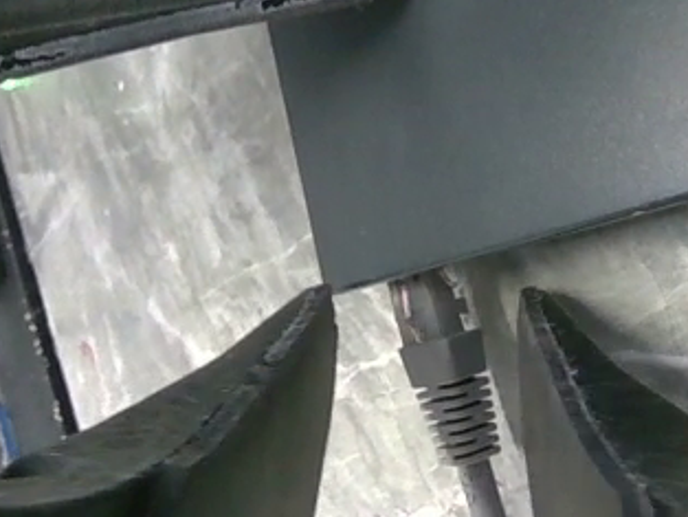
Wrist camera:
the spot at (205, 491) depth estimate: 7.8 centimeters
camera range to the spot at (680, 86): 9.3 centimeters
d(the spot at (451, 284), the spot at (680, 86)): 6.4 centimeters
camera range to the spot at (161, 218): 26.3 centimeters
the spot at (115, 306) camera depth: 29.9 centimeters
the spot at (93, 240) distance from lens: 30.8 centimeters
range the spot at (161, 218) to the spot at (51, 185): 8.9 centimeters
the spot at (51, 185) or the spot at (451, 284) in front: The spot at (451, 284)
